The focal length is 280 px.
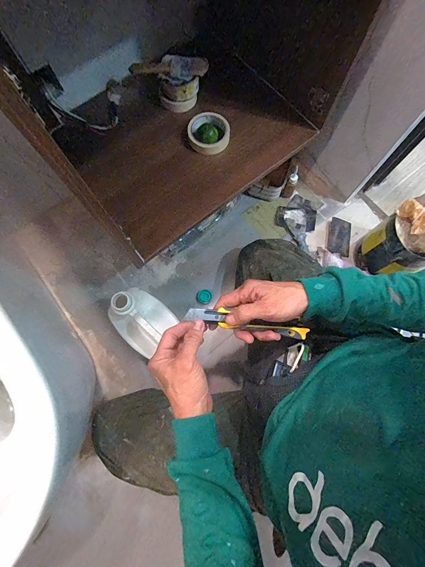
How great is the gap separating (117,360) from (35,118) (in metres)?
0.633

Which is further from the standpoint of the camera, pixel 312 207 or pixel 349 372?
pixel 312 207

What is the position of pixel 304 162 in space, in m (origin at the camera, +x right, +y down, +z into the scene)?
(0.295, -0.388, 0.905)

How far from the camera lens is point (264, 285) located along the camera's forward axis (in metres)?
0.379

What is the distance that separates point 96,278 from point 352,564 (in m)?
0.798

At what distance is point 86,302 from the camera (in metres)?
0.824

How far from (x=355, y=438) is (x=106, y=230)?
0.776 meters

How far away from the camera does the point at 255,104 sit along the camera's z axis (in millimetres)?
685

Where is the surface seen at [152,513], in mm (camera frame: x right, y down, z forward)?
(-154, 588, 718)

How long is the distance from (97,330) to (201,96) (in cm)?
67.8

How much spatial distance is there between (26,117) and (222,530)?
2.862ft

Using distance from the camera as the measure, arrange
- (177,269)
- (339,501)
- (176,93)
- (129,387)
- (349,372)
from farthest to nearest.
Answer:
(177,269)
(129,387)
(176,93)
(349,372)
(339,501)

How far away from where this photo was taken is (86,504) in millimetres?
692

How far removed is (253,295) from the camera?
37.9 centimetres

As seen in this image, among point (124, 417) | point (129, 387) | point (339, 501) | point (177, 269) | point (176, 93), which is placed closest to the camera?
point (339, 501)

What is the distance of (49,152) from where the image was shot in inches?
28.00

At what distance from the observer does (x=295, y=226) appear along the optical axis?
0.883m

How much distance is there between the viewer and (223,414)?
0.513m

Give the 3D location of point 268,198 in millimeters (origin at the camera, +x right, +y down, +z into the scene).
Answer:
(179, -275, 905)

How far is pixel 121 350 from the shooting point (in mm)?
790

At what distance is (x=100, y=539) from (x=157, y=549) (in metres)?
0.142

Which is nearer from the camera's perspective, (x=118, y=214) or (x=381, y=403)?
(x=381, y=403)
